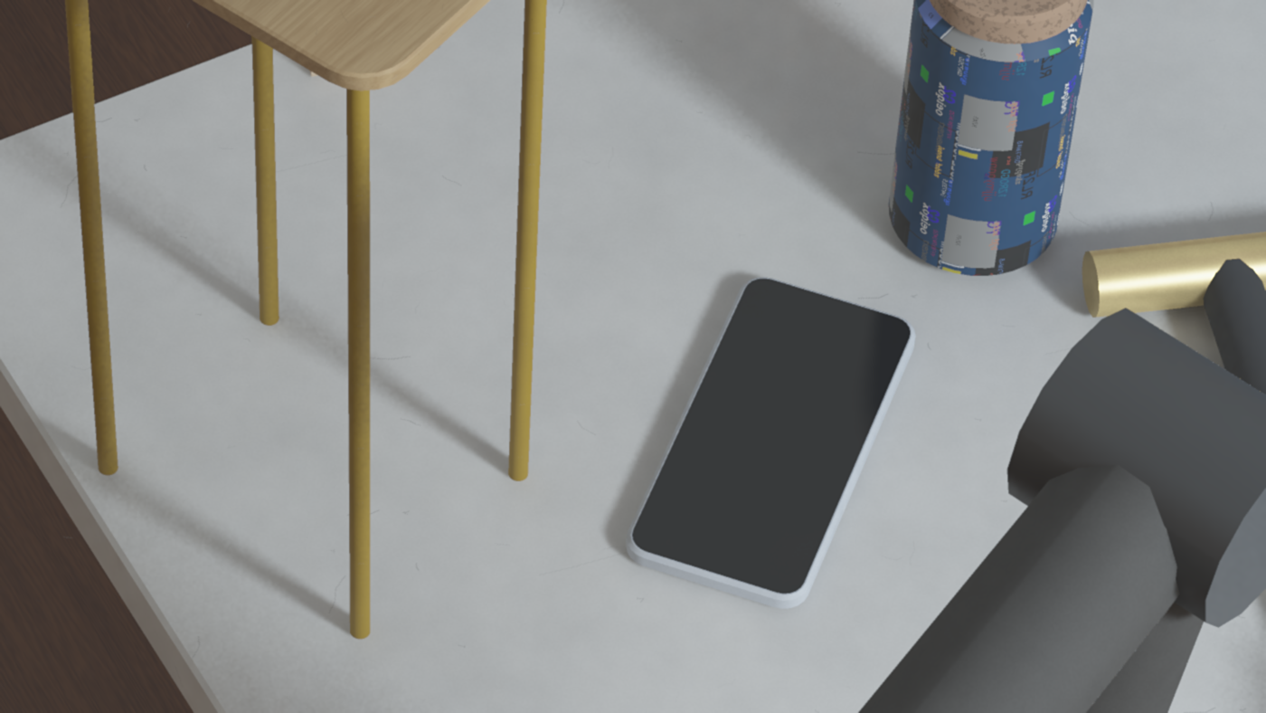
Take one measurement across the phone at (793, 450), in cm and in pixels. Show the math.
Real size ≈ 7.3 cm
Opposite edges: (686, 405), (858, 478)
Size in pixels = √((858 - 686)² + (478 - 405)²) = 187 px
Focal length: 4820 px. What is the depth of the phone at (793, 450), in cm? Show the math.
Distance from the camera = focal length · real size / size in pixels = 4820 · 7.3 / 187 = 188.2 cm
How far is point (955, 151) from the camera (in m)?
1.866
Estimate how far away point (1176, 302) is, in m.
1.905
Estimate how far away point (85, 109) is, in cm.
168.5
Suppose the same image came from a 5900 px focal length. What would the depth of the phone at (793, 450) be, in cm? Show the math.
Distance from the camera = focal length · real size / size in pixels = 5900 · 7.3 / 187 = 230.3 cm
